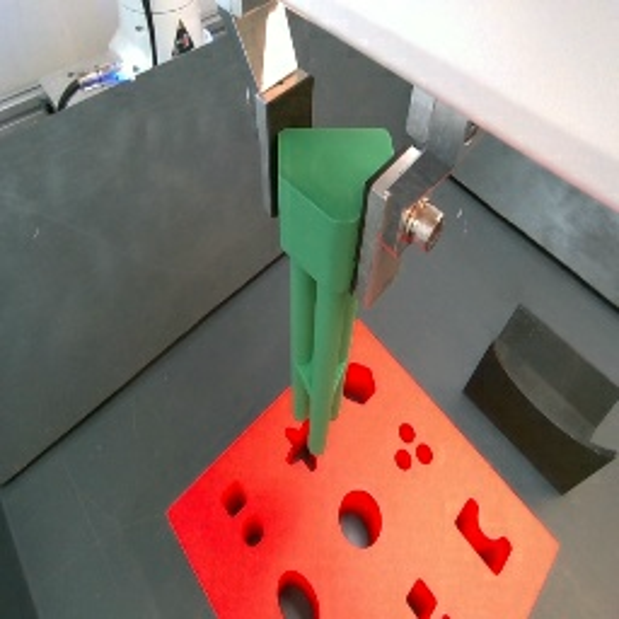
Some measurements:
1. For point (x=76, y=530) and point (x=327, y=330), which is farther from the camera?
Point (x=76, y=530)
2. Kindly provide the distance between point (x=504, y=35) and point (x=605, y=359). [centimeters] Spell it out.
Fifty-two centimetres
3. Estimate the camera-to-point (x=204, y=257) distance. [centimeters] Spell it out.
Forty-one centimetres
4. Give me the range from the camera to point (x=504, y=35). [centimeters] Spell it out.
Six centimetres
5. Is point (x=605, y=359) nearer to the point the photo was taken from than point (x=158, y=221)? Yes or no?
No
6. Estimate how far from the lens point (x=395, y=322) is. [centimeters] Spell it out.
Forty-six centimetres
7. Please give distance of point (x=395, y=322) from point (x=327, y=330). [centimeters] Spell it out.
Thirty-two centimetres
